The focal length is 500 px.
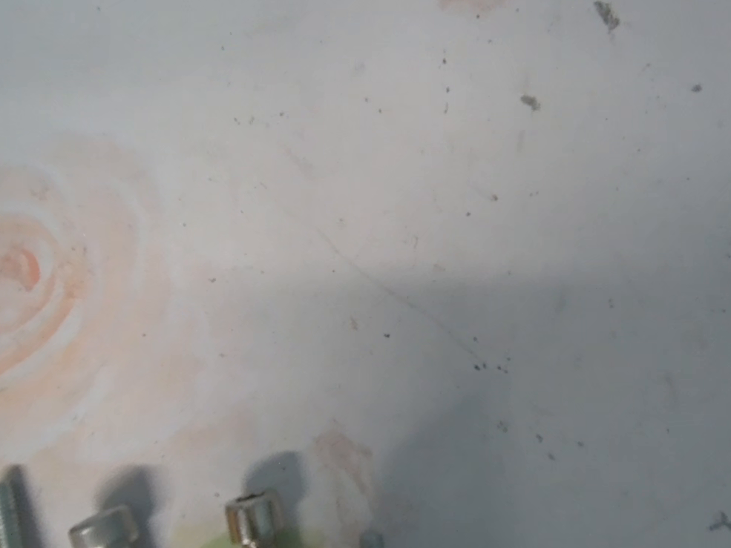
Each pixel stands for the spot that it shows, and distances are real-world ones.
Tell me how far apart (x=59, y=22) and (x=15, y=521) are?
0.404 ft

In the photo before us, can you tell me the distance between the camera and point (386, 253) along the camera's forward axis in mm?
129

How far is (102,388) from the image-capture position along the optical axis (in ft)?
0.395

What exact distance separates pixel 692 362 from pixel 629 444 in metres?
0.025

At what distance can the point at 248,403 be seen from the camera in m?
0.120

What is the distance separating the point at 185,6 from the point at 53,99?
1.71 inches

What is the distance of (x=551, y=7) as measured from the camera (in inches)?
5.69

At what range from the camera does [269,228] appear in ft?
0.425

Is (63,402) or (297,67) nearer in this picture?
(63,402)

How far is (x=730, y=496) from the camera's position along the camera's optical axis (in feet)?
0.384

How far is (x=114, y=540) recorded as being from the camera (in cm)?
10.7

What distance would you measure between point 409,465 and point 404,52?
102 mm

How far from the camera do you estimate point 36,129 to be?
13.5cm

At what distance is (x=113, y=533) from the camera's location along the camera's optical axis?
4.20 inches

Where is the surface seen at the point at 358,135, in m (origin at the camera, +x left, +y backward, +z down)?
(0.002, -0.135, -0.034)

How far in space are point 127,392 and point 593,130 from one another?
13.6cm

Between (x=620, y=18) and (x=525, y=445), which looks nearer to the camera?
(x=525, y=445)

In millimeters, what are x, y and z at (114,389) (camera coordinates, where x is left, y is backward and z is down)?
(62, -120, 27)

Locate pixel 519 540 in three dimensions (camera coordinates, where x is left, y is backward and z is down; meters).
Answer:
(-0.036, -0.114, 0.058)

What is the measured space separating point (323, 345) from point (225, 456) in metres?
0.034

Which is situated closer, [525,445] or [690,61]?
[525,445]
